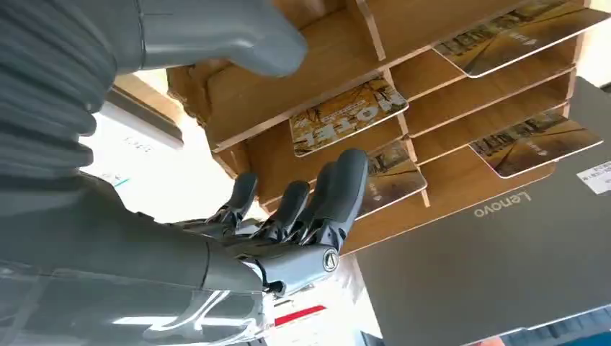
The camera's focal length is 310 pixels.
At what distance from the camera does the spot at 537,16 appear? Give it in centimeters.

About 13.6 cm.

Camera distance of the spot at 152,132? Give it in centimeters.

About 22.8 cm.

Is the spot at 233,139 or is the spot at 262,136 the farther one from the camera?

The spot at 262,136.

How far off is the spot at 107,141 from the spot at 433,61? Give it in centimeters.

About 22.1 cm.

Given the spot at 433,61 and the spot at 107,141, return the one farther from the camera.

The spot at 107,141.

the spot at 491,132 further than 30 cm from cam
(yes/no)

No.

